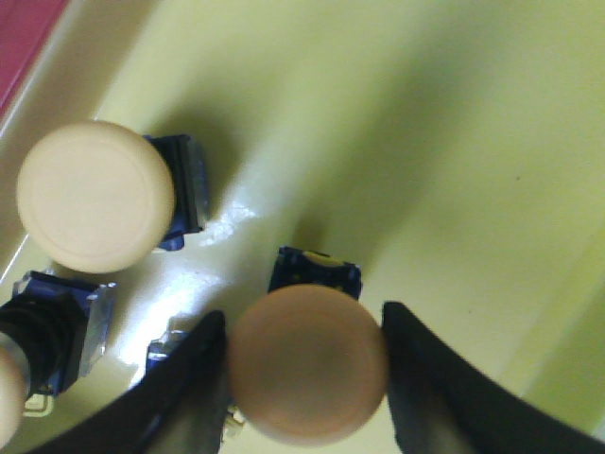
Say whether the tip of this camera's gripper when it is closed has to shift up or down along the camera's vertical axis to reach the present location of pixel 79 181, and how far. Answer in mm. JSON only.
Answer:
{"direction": "up", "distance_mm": 41}

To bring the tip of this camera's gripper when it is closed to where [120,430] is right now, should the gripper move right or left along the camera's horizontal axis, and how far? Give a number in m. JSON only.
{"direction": "left", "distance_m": 0.029}

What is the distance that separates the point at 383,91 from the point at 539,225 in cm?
8.6

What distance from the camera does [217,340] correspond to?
0.100 metres

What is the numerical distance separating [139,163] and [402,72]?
0.118 meters

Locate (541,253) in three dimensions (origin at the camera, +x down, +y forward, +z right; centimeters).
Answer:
(1.6, 19.8, 10.2)

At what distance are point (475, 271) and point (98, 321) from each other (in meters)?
0.156

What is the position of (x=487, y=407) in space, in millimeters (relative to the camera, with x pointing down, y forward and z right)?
(29, 70, 28)

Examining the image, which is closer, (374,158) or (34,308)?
(34,308)

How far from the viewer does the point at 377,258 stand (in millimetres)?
198

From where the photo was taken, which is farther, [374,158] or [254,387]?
[374,158]

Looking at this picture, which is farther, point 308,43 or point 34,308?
point 308,43

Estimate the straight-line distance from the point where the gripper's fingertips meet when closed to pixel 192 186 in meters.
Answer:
0.075

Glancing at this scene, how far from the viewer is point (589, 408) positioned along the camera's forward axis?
0.184m

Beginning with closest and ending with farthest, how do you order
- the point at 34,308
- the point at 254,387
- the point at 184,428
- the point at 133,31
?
1. the point at 184,428
2. the point at 254,387
3. the point at 34,308
4. the point at 133,31

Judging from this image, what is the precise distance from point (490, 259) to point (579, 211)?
0.138 feet

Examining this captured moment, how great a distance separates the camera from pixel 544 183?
7.69 inches

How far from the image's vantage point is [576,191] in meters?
0.196

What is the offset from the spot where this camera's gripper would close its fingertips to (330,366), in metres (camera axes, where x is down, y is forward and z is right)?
(0.000, -0.018, 0.003)

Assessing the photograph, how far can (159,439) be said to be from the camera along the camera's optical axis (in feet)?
0.215

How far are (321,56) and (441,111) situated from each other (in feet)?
0.177

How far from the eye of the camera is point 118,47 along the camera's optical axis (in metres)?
0.183

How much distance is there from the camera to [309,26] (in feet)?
0.617

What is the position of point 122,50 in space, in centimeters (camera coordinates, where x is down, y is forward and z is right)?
(-6.5, 18.5, -7.0)

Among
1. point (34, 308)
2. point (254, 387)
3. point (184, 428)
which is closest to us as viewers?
point (184, 428)

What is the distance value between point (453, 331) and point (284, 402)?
0.126m

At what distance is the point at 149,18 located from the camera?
0.186 meters
